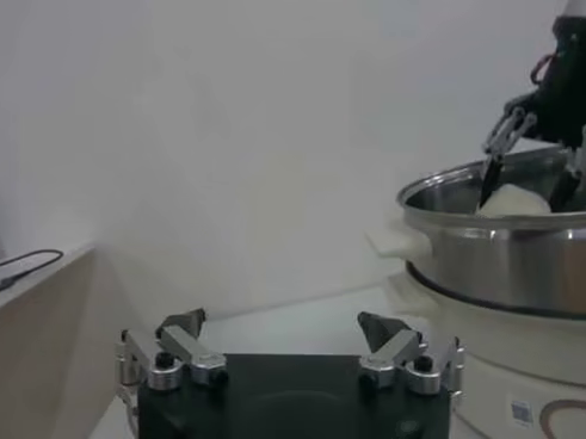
When the spot at pixel 54,401 and the spot at pixel 252,85 are compared by distance to the camera, the closer is the spot at pixel 252,85.
The segment joining the spot at pixel 54,401 and the spot at pixel 451,80 has a length of 993 millimeters.
As the crow flies, the spot at pixel 1,149 to the spot at pixel 244,263 is 500 millimeters.
From the spot at pixel 252,85 to the spot at pixel 56,222 it is 450 millimeters.
The camera is separated from the spot at pixel 1,149 by 693 millimeters.
The distance from the camera to the spot at pixel 322,154 is 684 millimeters.
The z-distance from the camera to the spot at pixel 451,80 is 655 millimeters.
